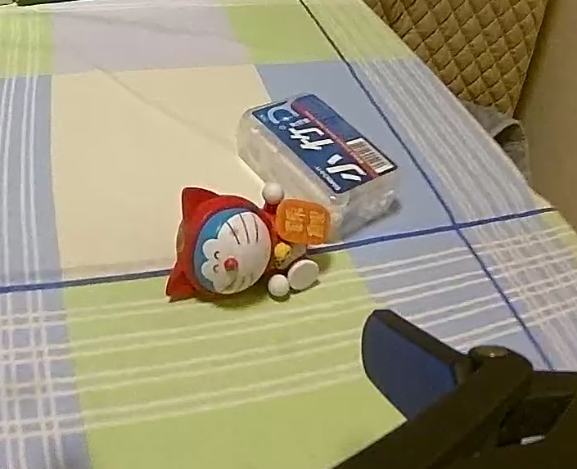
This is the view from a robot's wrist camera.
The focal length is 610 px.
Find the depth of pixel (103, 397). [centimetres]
roughly 23.4 cm
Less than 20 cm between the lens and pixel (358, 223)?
no
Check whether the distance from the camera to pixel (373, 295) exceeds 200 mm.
yes
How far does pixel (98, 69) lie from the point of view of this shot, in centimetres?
roughly 38.5 cm
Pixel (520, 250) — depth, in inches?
roughly 13.8 in
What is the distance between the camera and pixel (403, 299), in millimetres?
roughly 306 mm
